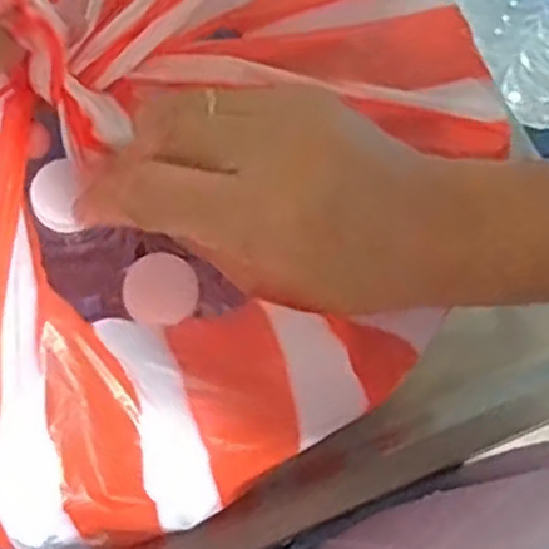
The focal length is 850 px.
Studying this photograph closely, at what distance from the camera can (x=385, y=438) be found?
1.808ft

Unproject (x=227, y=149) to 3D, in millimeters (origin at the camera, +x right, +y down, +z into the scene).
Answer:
(-15, -38, 262)

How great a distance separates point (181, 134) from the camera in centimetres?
27.2

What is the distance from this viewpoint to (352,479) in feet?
1.77

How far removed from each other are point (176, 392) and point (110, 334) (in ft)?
0.10

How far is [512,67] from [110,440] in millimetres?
505

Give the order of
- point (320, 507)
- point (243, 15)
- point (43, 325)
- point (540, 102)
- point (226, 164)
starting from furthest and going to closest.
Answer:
point (540, 102) > point (320, 507) > point (243, 15) > point (43, 325) > point (226, 164)

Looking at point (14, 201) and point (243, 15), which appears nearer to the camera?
point (14, 201)

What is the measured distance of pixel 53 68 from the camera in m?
0.30

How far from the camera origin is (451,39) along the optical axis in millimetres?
401

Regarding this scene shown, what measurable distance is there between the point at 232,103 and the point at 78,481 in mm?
151

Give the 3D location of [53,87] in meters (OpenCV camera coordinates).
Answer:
(-0.080, -0.068, 0.304)

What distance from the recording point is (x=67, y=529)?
1.105 ft

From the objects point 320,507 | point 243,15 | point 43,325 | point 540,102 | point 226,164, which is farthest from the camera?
point 540,102

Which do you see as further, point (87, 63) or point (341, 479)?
point (341, 479)

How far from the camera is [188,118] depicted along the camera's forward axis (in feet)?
0.91

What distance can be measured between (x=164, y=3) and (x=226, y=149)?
0.12m

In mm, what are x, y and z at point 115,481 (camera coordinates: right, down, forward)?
(-61, 80, 320)

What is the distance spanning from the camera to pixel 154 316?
350 mm

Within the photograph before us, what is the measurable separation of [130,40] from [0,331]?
126 mm

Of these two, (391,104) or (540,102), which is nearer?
(391,104)

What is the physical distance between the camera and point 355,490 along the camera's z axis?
0.54m
